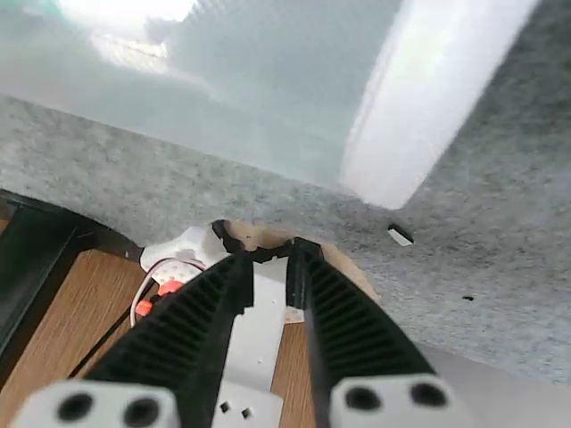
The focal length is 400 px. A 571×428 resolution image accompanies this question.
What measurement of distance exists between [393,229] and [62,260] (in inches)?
8.08

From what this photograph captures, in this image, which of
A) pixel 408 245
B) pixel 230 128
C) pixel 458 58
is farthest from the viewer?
pixel 408 245

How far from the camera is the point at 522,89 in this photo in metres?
0.112

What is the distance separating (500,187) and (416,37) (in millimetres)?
67

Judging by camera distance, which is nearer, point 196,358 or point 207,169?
point 196,358

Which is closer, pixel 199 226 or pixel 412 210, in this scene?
pixel 412 210

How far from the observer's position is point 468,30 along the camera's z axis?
0.102 meters

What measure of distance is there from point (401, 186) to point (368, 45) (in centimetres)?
6.0

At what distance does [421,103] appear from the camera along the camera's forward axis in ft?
0.400

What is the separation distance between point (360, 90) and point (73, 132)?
11.9 cm

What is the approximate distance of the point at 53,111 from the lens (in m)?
0.160

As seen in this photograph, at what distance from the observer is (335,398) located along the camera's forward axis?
0.243 ft

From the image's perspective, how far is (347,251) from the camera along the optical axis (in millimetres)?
202

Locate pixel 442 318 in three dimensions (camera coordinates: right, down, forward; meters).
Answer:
(0.095, 0.065, 0.239)

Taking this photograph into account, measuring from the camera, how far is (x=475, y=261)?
0.599 feet

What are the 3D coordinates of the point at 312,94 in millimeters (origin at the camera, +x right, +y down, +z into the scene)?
(10, -36, 127)

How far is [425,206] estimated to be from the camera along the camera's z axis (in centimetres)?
15.9

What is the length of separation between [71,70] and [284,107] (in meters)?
0.075

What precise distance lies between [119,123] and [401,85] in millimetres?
105

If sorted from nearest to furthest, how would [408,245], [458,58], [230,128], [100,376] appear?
[100,376]
[458,58]
[230,128]
[408,245]

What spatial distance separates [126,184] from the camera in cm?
19.2

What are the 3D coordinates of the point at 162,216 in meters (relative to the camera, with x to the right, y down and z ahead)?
(-0.061, 0.004, 0.209)

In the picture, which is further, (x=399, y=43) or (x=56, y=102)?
(x=56, y=102)
